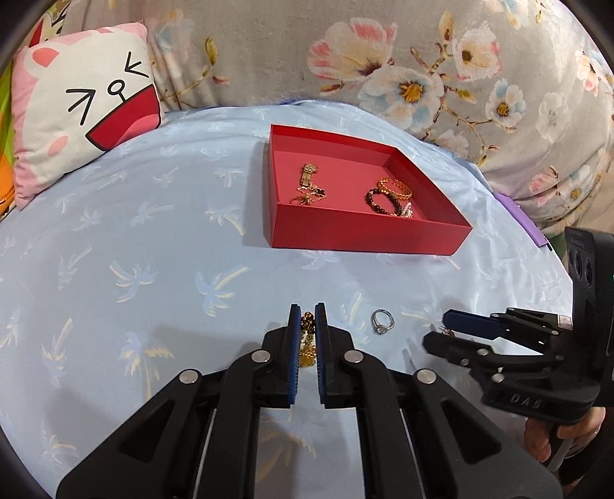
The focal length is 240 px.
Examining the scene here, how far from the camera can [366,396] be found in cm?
5.9

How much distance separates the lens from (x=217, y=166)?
30.9 cm

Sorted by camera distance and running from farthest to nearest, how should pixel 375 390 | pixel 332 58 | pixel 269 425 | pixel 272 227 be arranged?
1. pixel 332 58
2. pixel 272 227
3. pixel 269 425
4. pixel 375 390

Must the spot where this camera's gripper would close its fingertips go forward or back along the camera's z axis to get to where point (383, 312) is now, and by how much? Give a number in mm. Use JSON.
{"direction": "forward", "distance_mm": 59}

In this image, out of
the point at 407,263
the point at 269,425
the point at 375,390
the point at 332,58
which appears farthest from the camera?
the point at 332,58

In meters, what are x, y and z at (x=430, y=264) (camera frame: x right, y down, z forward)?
(0.144, 0.018, 0.250)

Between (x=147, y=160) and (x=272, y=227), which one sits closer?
(x=272, y=227)

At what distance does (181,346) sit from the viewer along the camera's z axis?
13.2 centimetres

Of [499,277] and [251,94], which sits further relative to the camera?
[251,94]

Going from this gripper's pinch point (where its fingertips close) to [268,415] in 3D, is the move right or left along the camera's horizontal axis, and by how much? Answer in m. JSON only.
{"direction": "left", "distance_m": 0.023}

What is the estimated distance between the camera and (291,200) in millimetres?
278

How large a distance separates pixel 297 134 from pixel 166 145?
0.226 metres

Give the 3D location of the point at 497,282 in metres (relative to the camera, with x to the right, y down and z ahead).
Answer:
(0.280, 0.049, 0.260)

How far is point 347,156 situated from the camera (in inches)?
15.97

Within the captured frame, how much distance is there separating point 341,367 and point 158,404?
2.50 inches

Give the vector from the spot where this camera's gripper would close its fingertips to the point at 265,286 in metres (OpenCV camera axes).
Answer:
(-0.033, -0.005, 0.055)

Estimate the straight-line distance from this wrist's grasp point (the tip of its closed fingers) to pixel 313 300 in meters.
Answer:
0.055

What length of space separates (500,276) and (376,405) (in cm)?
35.2

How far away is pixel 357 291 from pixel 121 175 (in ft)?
1.137

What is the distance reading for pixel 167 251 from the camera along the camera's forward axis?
18.5 cm

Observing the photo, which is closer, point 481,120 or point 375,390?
point 375,390

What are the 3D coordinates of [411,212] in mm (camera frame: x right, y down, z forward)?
(142, -50, 297)

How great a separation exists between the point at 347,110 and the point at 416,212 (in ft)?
1.057

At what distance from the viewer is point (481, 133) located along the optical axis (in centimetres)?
49.2

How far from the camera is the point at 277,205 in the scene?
184 millimetres

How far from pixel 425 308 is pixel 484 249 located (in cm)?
22.1

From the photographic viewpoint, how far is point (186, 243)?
0.198 metres
